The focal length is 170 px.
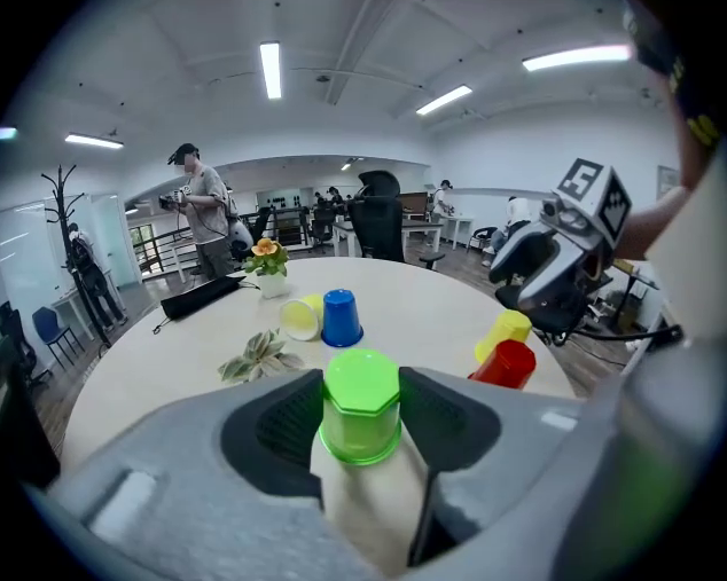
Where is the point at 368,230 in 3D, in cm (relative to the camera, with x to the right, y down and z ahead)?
(3.5, -39.6, 110.7)

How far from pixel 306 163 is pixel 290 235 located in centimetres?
197.8

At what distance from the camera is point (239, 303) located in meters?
0.393

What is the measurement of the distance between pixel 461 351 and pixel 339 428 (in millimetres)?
231

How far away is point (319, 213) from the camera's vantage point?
321.8 centimetres

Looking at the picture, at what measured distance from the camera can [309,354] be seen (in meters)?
0.258

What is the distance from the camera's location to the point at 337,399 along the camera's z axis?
10.3 centimetres

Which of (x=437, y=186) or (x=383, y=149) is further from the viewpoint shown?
(x=437, y=186)

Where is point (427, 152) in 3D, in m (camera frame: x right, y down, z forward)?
(1.721, -3.672, 3.722)

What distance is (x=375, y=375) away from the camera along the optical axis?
0.115 meters

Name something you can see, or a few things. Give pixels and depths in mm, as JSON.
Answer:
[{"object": "upturned green cup", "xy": [360, 403], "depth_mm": 102}]

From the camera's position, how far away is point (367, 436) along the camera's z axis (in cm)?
10.7

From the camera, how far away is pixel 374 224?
3.385 ft

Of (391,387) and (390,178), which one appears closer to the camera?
(391,387)

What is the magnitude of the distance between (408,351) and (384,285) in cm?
23.9

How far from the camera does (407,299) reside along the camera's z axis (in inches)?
16.04

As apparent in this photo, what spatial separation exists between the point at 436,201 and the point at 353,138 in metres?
2.447

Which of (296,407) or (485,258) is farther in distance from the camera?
(485,258)
